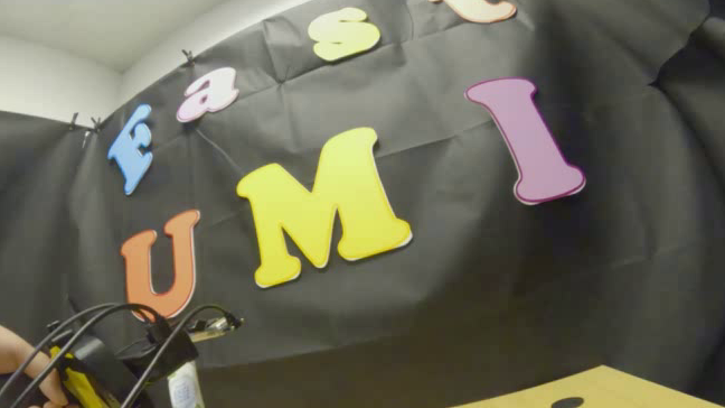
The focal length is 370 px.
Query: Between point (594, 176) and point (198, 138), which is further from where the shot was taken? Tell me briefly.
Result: That would be point (198, 138).
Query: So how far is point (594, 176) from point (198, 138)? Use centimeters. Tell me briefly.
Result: They're about 102.2 cm apart.
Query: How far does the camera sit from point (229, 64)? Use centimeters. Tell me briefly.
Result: Around 109.1 cm.
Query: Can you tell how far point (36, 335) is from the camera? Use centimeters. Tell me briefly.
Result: Roughly 75.7 cm from the viewpoint.
